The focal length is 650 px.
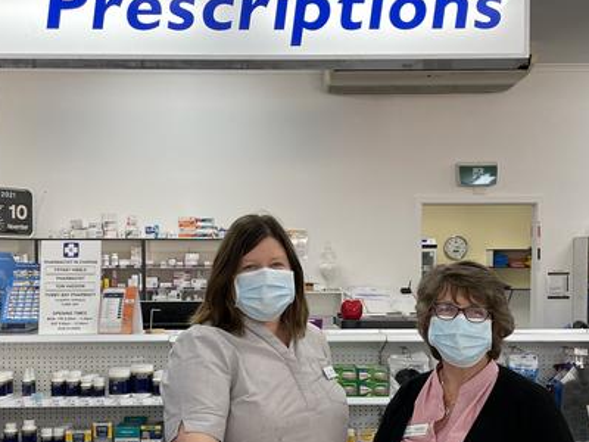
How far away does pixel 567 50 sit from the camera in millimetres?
7587

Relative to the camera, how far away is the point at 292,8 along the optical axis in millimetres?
2624

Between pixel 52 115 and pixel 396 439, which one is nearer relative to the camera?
pixel 396 439

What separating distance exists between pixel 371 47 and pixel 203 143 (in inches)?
213

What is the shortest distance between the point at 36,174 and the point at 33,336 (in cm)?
529

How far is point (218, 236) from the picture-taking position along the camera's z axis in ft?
24.7

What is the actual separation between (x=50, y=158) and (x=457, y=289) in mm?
6926

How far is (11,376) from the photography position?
2927mm

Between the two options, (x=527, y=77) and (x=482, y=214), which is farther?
(x=482, y=214)

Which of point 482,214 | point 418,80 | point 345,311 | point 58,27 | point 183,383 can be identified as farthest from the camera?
point 482,214

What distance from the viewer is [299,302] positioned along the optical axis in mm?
1760

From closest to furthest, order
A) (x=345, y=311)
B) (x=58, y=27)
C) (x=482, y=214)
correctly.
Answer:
(x=58, y=27) → (x=345, y=311) → (x=482, y=214)

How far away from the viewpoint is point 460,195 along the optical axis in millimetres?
8053

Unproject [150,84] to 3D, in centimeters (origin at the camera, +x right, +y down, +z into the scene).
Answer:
(-173, -164, 783)

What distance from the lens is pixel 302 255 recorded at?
764 cm

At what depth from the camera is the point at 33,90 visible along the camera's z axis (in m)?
7.80

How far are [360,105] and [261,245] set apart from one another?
21.7ft

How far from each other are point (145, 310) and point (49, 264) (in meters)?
0.86

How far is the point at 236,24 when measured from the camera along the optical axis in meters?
2.63

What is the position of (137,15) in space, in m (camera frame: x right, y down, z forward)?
(-0.63, -0.83, 2.61)

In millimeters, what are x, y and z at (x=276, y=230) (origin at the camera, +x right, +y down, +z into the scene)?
(-47, 24, 1671)

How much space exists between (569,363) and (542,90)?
593cm

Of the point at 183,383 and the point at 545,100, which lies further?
the point at 545,100
